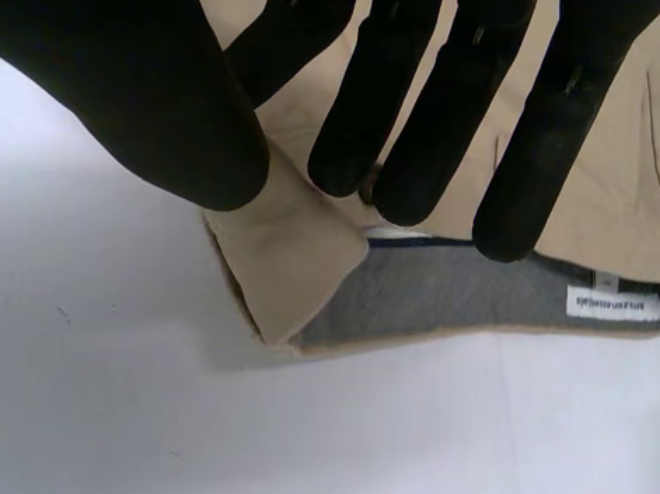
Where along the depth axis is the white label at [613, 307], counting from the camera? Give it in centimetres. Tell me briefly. Around 31.1 cm.
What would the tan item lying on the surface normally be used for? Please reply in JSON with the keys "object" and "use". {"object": "tan garment", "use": "being worn as clothing"}
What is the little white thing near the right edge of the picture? A clothing label
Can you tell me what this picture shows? A black robotic hand reaches over a tan garment with a grey inner lining, lying on a white surface.
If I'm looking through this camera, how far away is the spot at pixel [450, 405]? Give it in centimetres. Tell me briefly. Estimated at 25.3 cm.
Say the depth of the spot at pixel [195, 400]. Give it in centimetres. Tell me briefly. I'd say 20.1 cm.
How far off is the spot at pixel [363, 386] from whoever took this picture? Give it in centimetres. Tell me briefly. Approximately 23.4 cm.
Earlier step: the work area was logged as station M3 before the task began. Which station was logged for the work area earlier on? The work area was logged as station M3.
